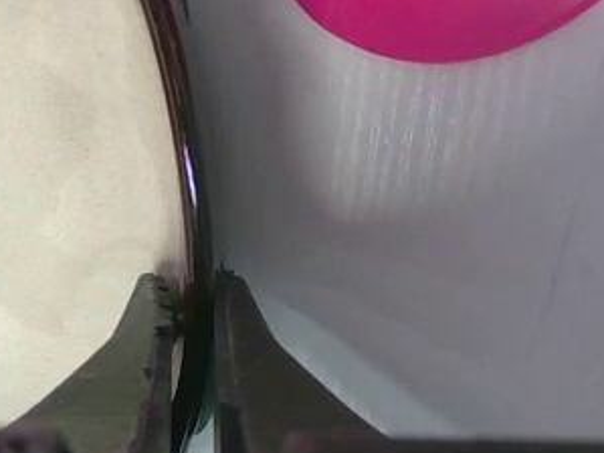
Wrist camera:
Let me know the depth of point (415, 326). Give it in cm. 13.4cm
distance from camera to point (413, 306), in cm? 13.3cm
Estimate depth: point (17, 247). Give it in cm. 17.9cm
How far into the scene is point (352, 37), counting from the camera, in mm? 131mm
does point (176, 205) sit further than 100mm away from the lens yes
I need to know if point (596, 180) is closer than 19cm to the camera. yes
